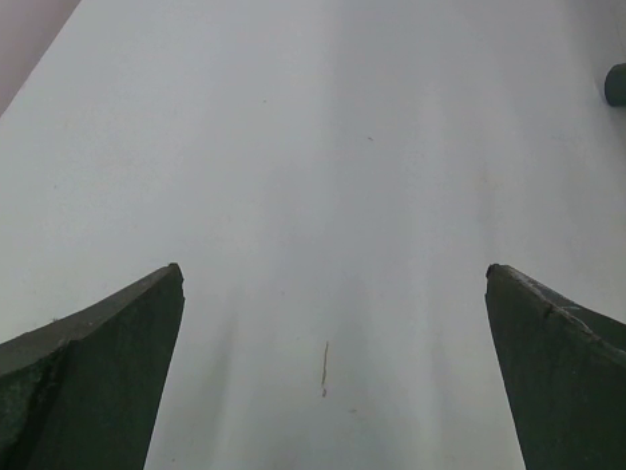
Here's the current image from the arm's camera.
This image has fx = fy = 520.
Prompt: Range to the spot at column 341, row 426? A rough figure will do.
Response: I'd say 213 mm.

Prompt: What's nearer the camera in this picture, the spot at column 163, row 221 or the spot at column 508, row 39?
Response: The spot at column 163, row 221 is in front.

Prompt: Say which is more distant from the camera: the spot at column 519, row 338 or the spot at column 368, row 358.
Response: The spot at column 368, row 358 is further.

Prompt: The spot at column 336, row 201 — depth? A rough figure will do.
Response: Around 284 mm.

Prompt: i need the depth for the spot at column 320, row 225
A rough figure will do.
Response: The camera is 274 mm from the spot at column 320, row 225.

Prompt: Measure the spot at column 336, row 201 to the spot at column 341, row 426, straight line. A rough figure will do.
Response: The distance is about 119 mm.

